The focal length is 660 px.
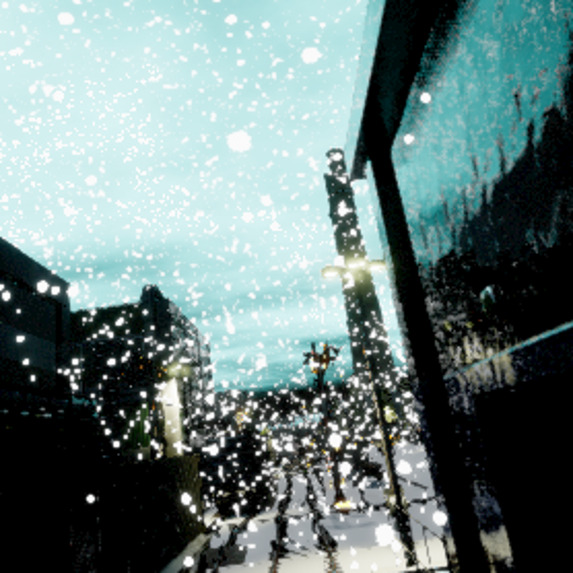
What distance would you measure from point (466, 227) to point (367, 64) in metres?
3.42

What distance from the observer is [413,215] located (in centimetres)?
1402

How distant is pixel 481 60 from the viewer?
8.36 meters

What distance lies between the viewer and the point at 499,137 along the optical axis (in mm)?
8314

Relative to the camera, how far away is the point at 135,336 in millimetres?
49765

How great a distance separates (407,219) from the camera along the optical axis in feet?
48.3

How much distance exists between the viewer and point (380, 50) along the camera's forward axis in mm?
10613

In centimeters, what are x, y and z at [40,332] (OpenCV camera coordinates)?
(-868, 150, 2344)

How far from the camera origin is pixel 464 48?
8863 mm

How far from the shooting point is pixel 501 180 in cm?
857

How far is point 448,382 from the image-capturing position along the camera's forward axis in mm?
13762

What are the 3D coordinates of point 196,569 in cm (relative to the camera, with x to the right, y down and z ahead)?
(-279, 827, 2187)

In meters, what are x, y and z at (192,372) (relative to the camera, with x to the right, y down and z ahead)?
(-8.36, 7.03, 60.16)
